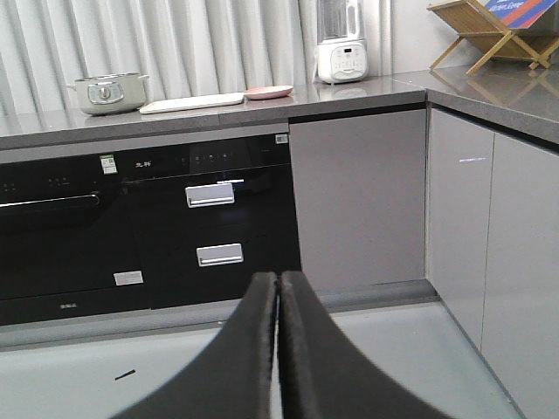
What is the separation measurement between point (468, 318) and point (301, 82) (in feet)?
4.057

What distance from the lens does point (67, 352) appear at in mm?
1668

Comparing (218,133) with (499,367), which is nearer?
(499,367)

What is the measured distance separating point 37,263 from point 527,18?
1.924 m

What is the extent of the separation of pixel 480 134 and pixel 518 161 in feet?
0.584

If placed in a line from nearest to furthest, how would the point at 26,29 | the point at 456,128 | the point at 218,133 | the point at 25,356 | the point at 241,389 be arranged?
the point at 241,389 < the point at 456,128 < the point at 218,133 < the point at 25,356 < the point at 26,29

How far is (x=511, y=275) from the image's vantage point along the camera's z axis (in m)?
1.029

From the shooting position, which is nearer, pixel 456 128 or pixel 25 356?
pixel 456 128

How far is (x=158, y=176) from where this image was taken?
141.3cm

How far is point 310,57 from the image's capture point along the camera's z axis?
1998mm

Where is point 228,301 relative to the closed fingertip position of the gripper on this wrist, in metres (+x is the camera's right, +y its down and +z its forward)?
(-0.196, 0.381, 1.568)

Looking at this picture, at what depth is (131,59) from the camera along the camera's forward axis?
197.5 centimetres

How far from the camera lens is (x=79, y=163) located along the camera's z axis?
147.2 centimetres

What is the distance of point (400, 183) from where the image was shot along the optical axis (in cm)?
153.6

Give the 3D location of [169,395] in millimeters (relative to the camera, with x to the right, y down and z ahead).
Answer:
(-16, 29, 64)

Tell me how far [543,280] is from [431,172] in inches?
24.97

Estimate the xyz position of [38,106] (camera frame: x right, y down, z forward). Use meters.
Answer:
(-1.121, -0.418, 2.043)

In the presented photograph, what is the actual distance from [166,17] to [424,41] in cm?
115.2

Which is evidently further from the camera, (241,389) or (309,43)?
(309,43)

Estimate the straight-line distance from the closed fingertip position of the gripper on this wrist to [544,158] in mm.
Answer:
908

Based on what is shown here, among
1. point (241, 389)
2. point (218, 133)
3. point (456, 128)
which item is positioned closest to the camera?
point (241, 389)

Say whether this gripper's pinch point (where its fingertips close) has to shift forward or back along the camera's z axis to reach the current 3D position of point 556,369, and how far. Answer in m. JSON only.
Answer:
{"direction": "forward", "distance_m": 0.764}

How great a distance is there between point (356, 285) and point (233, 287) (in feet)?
1.529

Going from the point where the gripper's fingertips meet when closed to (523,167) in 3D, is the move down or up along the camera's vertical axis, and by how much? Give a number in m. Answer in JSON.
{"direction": "up", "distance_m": 0.092}

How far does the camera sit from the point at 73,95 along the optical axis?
201.0 centimetres

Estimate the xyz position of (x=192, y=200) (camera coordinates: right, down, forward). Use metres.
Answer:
(-0.287, 0.015, 1.444)

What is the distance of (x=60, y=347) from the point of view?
1701 millimetres
